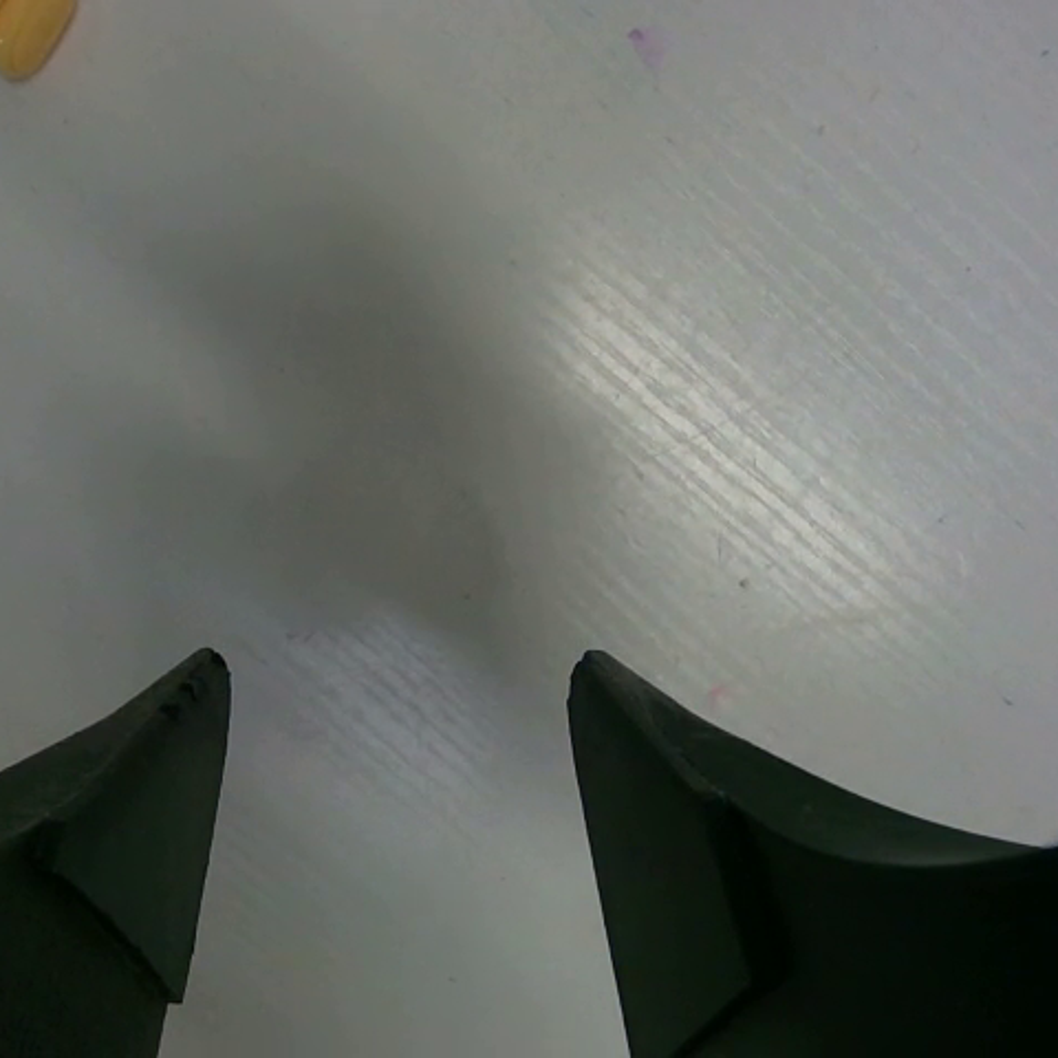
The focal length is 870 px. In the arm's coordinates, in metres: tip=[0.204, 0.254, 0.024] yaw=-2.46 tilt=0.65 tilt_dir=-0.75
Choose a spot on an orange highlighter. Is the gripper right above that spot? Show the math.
Orange highlighter: pixel (14, 34)
Spot straight below the gripper: (417, 607)
Offset right in the picture ~ -0.074 m
Offset up in the picture ~ 0.112 m
Picture right, in the arm's axes = (cos(yaw), sin(yaw)) = (cos(-2.46), sin(-2.46)) = (-0.777, -0.630)
Picture up, in the arm's axes = (-sin(yaw), cos(yaw)) = (0.630, -0.777)
Move = offset right * picture right + offset up * picture up = -0.074 * (-0.777, -0.630) + 0.112 * (0.630, -0.777) = (0.128, -0.040) m
Goal = tip + move = (0.204, 0.254) + (0.128, -0.040) = (0.332, 0.214) m
Length of the move = sqrt(0.128**2 + (-0.040)**2) = 0.134 m
Lined up (within 0.02 m)? 0.134 >= 0.02, so no
